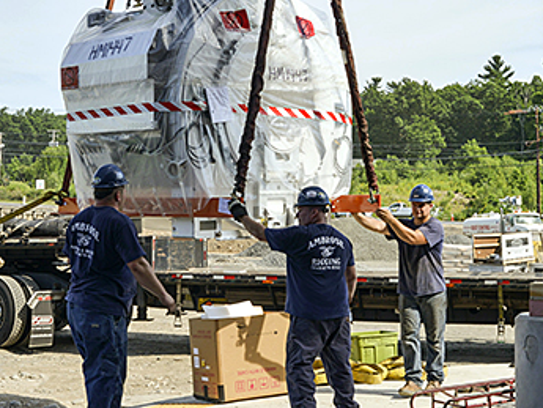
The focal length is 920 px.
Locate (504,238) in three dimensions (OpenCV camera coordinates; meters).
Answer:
(5.55, 0.81, 22.39)

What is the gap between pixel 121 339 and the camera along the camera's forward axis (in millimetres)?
5901

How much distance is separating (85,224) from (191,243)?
19.5ft

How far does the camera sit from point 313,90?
9596 mm

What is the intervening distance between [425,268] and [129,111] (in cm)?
333

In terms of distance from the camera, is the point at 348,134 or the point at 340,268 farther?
the point at 348,134

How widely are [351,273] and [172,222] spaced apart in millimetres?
3134

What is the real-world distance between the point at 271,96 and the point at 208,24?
3.17 ft

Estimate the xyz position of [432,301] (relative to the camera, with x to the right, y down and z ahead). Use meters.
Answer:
(1.47, 0.89, 8.60)

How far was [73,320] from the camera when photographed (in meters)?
5.88

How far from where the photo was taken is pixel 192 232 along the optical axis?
929 centimetres

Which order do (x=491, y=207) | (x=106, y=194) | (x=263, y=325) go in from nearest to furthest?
(x=106, y=194) < (x=263, y=325) < (x=491, y=207)

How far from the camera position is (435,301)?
8.61 m

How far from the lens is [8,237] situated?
531 inches

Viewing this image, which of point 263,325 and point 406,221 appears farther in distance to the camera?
point 406,221

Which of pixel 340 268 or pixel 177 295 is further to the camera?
pixel 177 295

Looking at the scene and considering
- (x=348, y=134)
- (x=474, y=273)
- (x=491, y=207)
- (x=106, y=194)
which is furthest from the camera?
(x=491, y=207)

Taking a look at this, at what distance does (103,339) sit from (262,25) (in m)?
3.90

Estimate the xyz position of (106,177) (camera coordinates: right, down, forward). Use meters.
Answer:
(-1.08, -0.17, 5.95)

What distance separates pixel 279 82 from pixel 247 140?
4.09 ft

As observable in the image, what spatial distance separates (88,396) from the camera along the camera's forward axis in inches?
227

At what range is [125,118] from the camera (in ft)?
30.7

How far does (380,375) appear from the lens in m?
9.32
